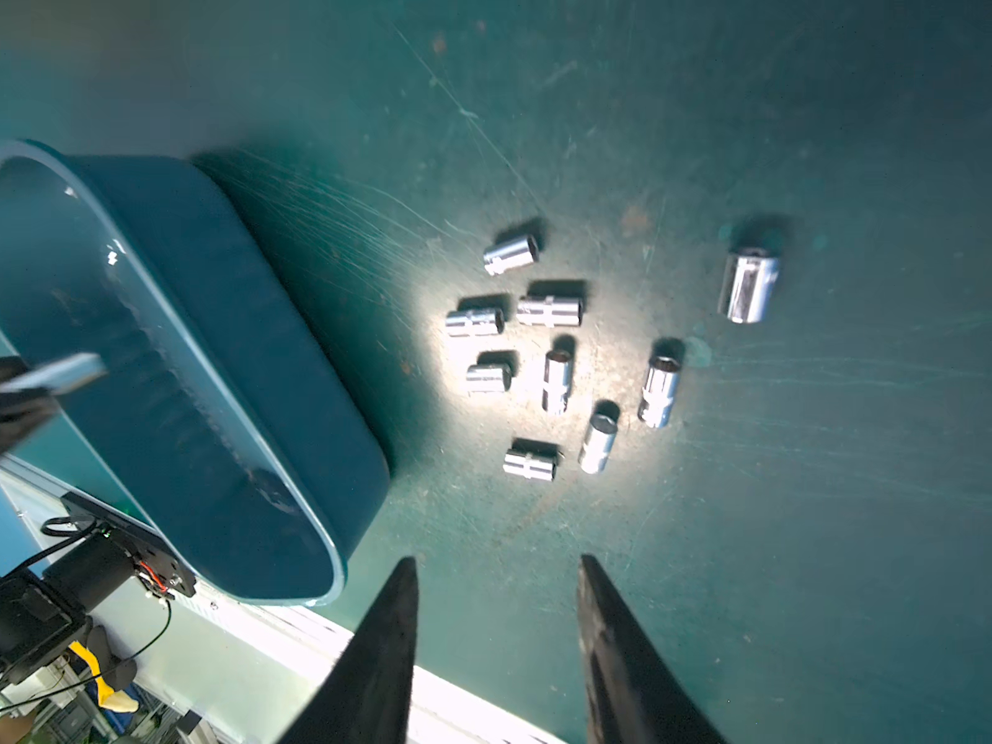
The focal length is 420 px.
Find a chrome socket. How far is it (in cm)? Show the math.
Location: (551, 311)
Opposite edges: (516, 311), (582, 311)
Size in pixels = 582 - 516 = 66 px
Actual size ≈ 2.7 cm
Distance = focal length × actual size / size in pixels = 420 × 2.7 / 66 = 17.2 cm
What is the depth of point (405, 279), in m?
0.200
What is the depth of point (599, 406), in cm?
19.0
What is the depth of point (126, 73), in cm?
21.2
